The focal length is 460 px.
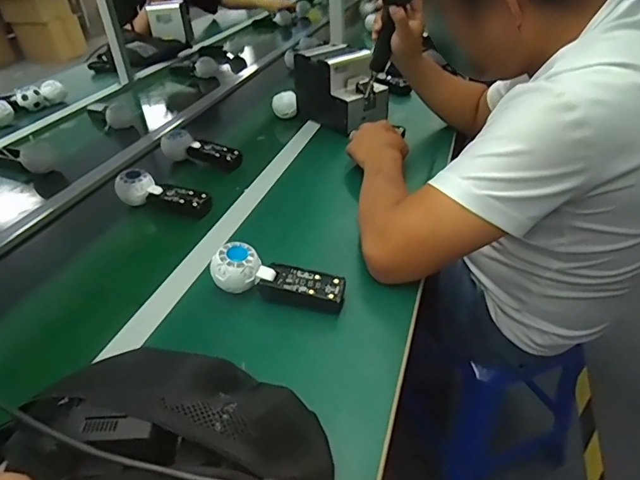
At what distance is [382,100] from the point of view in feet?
3.318

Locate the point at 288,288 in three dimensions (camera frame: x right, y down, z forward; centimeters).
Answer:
(-3.9, 6.0, 57.4)

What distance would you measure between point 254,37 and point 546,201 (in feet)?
6.312

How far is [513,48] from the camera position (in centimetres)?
64.2

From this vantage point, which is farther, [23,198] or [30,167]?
[23,198]

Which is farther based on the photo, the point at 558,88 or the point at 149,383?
the point at 558,88

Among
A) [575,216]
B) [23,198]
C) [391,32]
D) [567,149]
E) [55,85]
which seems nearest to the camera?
[567,149]

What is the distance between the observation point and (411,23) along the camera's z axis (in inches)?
34.31

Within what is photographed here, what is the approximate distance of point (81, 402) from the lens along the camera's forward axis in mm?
400

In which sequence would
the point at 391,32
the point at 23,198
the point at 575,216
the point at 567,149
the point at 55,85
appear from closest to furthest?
the point at 567,149
the point at 575,216
the point at 391,32
the point at 23,198
the point at 55,85

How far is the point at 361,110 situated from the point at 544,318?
21.31 inches

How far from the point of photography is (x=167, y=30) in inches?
68.68

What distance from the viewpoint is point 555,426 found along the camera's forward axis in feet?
3.717

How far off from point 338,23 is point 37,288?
2.891 ft

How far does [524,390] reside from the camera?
45.37 inches

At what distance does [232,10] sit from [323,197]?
1979 mm

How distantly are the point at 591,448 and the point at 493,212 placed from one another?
0.951 m

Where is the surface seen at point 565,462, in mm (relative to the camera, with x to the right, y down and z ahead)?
(596, 540, 1117)

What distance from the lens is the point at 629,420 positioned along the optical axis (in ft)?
4.228

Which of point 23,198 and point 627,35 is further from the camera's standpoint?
point 23,198

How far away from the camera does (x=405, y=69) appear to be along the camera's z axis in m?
0.922

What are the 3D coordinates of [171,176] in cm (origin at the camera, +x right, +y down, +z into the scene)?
(-32.2, -13.8, 100.1)

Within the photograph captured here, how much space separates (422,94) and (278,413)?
759mm
